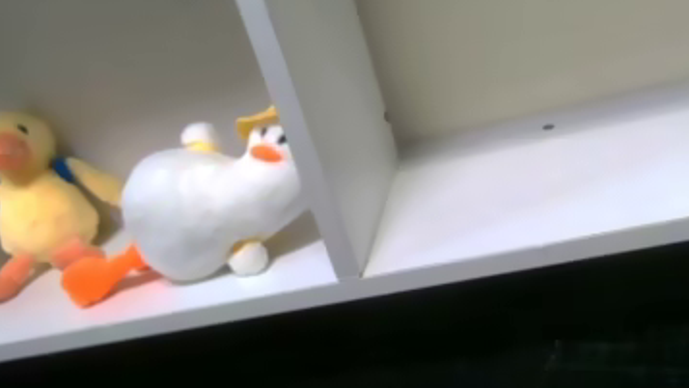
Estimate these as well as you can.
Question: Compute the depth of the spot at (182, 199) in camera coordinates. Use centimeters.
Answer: Its depth is about 35.2cm.

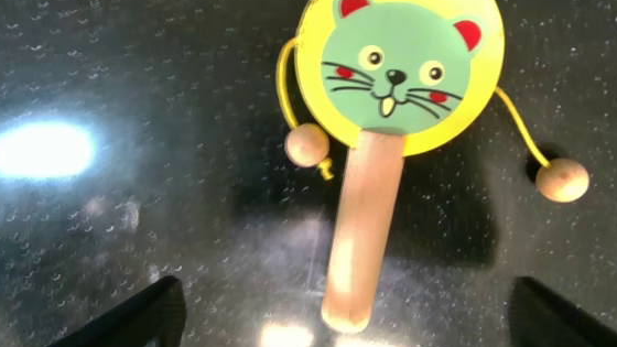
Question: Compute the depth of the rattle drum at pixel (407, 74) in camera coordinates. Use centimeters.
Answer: Its depth is about 9.0cm.

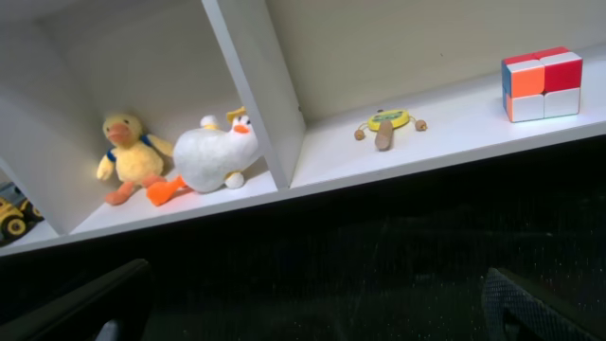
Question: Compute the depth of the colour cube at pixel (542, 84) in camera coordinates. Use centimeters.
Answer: Its depth is about 27.4cm.

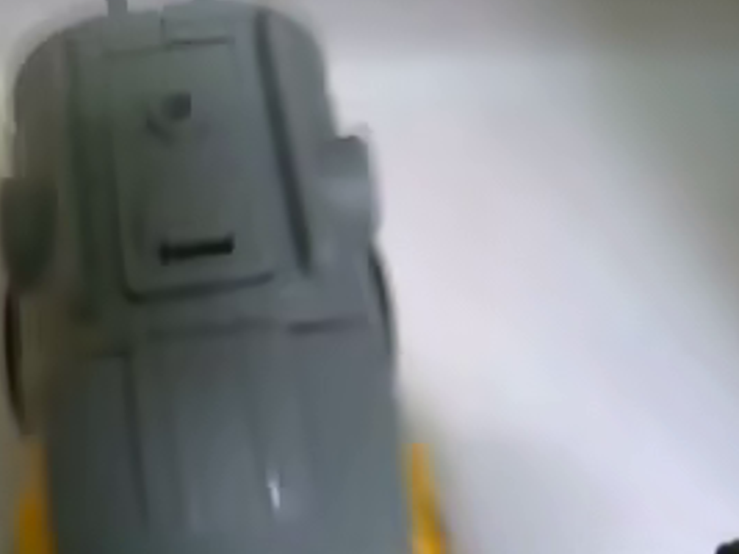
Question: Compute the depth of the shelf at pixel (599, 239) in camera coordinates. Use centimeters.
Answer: Its depth is about 19.1cm.

